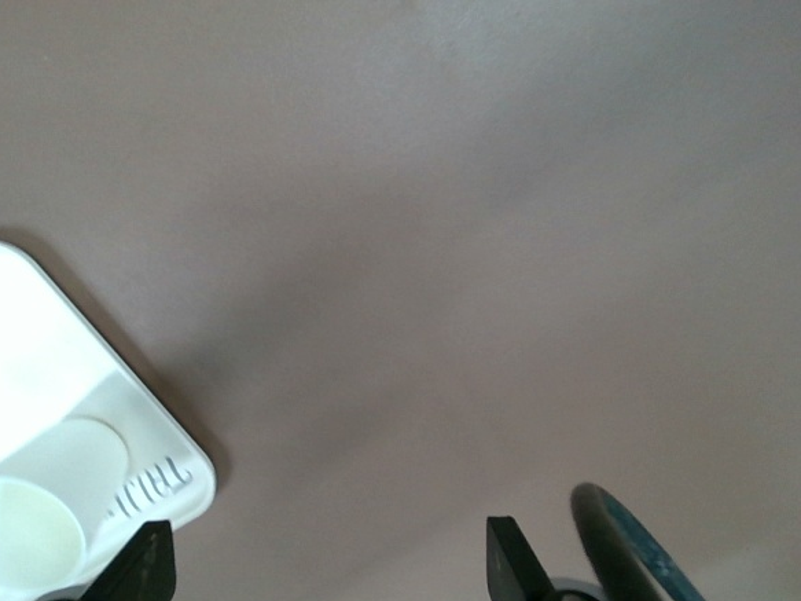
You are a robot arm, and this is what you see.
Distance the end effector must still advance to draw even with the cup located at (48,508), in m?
About 0.124 m
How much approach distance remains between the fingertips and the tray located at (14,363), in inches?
About 6.9 in
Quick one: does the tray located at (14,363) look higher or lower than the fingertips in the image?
Higher
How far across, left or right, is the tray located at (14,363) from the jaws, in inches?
Left 8.2 in
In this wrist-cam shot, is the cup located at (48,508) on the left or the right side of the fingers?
Left
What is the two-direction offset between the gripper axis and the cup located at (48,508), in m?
Left 0.162 m, then down 0.052 m
